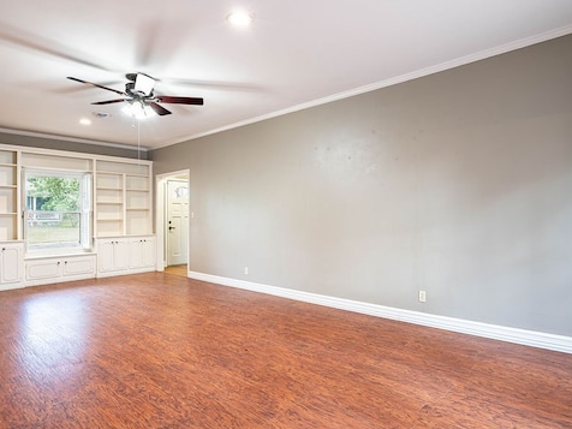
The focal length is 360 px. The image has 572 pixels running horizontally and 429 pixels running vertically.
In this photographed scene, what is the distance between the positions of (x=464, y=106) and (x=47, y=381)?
443 cm

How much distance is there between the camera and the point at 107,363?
9.98 feet

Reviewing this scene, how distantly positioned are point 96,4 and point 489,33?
10.6 feet

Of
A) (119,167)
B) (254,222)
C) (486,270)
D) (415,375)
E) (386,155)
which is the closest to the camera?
(415,375)

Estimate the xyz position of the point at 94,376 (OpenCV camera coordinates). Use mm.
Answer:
(-1463, 1248, 2794)

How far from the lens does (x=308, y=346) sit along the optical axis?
3.35 metres

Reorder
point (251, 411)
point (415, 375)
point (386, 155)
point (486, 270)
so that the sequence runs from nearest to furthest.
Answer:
point (251, 411) → point (415, 375) → point (486, 270) → point (386, 155)

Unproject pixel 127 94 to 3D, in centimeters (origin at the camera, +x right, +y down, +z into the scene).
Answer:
(-175, -133, 414)

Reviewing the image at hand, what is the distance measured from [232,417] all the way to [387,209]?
9.46ft

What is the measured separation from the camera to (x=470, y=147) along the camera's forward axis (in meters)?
3.60

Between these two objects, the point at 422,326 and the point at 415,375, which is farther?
the point at 422,326

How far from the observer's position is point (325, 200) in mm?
4931

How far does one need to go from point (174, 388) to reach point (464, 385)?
6.89 feet

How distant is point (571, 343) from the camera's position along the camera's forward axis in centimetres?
298

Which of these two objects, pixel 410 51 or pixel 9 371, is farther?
pixel 410 51

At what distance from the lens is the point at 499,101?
342 centimetres

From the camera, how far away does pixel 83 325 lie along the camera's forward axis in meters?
4.15

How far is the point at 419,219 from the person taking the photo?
394cm

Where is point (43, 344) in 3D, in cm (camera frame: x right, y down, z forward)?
(-232, 125, 354)

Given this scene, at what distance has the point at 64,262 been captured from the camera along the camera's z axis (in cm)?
691

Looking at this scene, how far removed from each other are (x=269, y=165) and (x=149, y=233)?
13.2ft

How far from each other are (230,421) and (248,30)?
9.81 feet

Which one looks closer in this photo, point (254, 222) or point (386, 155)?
point (386, 155)
